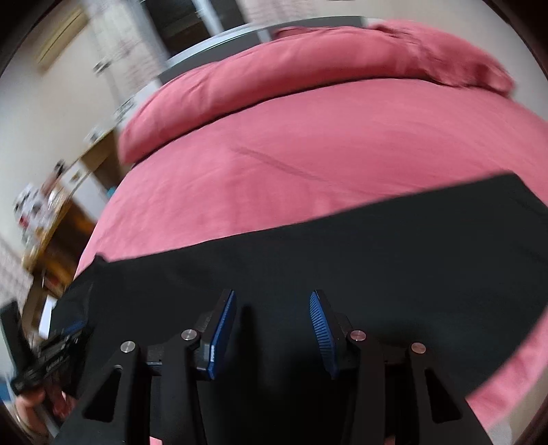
Operator: Can you tell how far pixel <355, 316> is from the camera (cm)?
Robot: 11.3
Operator: How far away from the viewer does pixel <209, 99> sit (cm)?
Robot: 51.8
Operator: Please compare pixel <127, 278> and pixel <250, 276> and say which is nearer to the camera.
Robot: pixel <250, 276>
Operator: At what distance from the camera does pixel <304, 287> appear (cm)?
Robot: 13.6
Operator: Depth ordering question: pixel <272, 86> in front of pixel <283, 231> relative to the camera?
Robot: No
